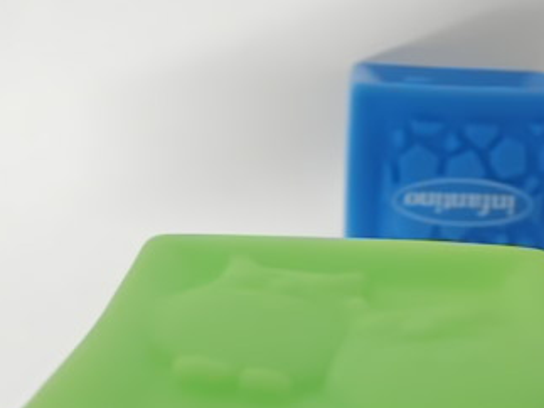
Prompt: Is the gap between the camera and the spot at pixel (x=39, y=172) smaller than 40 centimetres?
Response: yes

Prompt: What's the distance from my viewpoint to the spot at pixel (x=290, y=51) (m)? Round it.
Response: Somewhere near 0.23 metres.

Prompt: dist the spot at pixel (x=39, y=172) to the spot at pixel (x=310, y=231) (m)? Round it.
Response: Approximately 0.08 metres.

